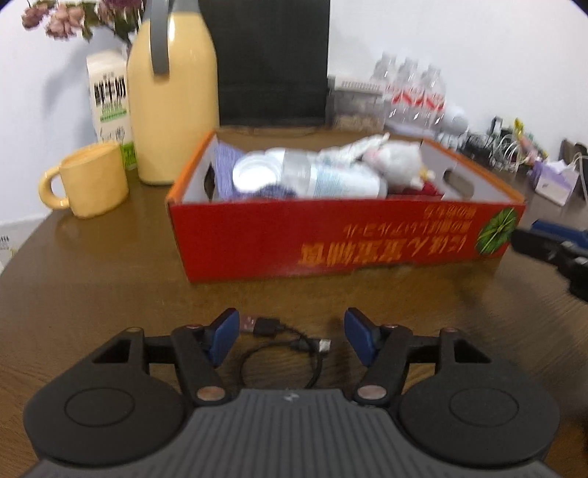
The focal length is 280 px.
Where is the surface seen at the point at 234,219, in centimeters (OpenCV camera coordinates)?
(-3.7, -1.6, 17.1)

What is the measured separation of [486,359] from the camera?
0.066m

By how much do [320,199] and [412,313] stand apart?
107 millimetres

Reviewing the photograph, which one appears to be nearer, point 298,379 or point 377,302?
point 298,379

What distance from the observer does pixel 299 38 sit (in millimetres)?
378

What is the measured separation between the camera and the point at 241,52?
389 millimetres

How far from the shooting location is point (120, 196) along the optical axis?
31.2 centimetres

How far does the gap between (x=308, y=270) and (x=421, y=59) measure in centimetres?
63.2

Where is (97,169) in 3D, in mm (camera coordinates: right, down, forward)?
(-239, -93, 265)

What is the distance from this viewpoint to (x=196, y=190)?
0.215 m

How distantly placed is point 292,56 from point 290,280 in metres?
0.405

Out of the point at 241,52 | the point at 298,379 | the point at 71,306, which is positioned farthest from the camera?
the point at 241,52

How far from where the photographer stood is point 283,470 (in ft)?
0.120

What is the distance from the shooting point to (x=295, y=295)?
198 mm

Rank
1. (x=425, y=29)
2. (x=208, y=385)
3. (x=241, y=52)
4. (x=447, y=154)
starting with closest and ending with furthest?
(x=208, y=385)
(x=447, y=154)
(x=241, y=52)
(x=425, y=29)

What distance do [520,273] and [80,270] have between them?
453 mm

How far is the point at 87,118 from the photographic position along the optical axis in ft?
1.544

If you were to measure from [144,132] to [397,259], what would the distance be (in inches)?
13.69

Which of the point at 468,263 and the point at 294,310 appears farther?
the point at 468,263

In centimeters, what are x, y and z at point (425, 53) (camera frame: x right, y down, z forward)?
(32.7, -46.9, 49.1)

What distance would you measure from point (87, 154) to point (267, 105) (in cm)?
31.7

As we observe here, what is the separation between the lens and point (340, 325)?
0.176m

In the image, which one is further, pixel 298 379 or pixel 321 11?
pixel 321 11
